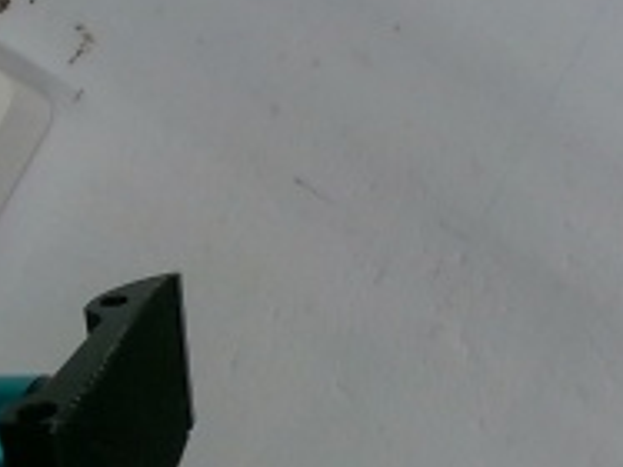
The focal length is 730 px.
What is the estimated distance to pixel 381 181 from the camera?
0.849ft

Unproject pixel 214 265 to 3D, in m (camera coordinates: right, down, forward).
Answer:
(-0.034, 0.012, 0.261)

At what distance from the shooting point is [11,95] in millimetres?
239

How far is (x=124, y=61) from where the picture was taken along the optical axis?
267 mm

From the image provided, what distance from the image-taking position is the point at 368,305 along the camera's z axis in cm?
25.6

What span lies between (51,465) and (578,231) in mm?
223

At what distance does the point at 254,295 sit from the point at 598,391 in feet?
0.417

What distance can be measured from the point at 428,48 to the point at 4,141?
147 mm

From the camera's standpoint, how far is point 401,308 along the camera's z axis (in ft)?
0.838

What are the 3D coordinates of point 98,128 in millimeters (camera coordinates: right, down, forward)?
(-75, -37, 266)

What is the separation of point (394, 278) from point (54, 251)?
0.121 meters

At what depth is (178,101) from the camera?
265 mm

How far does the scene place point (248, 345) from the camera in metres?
0.258

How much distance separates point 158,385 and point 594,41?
0.222m

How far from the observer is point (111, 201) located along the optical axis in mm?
264

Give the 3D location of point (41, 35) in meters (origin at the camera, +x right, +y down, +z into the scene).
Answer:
(-0.095, -0.070, 0.269)

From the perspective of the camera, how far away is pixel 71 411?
0.226ft

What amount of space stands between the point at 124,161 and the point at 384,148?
0.304 ft
